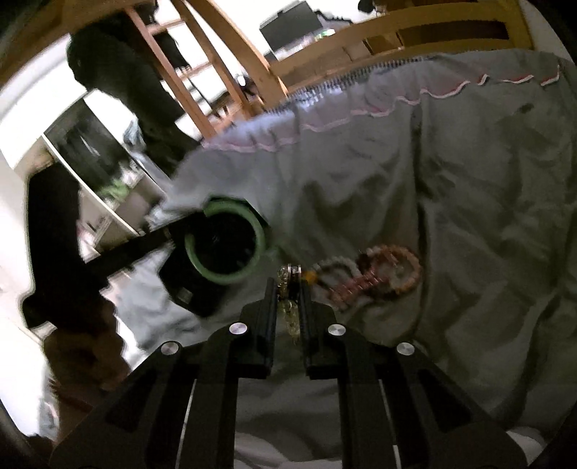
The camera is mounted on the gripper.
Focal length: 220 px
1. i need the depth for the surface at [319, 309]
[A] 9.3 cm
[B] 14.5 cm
[A]
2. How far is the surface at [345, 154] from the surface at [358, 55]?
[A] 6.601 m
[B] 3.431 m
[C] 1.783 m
[C]
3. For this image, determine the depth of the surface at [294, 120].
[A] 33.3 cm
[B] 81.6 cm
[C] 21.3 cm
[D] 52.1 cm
[D]
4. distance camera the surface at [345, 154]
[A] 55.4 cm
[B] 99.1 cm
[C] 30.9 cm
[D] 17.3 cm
[C]
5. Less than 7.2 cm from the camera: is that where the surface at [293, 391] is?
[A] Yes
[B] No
[B]
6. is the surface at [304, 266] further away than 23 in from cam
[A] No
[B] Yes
[A]
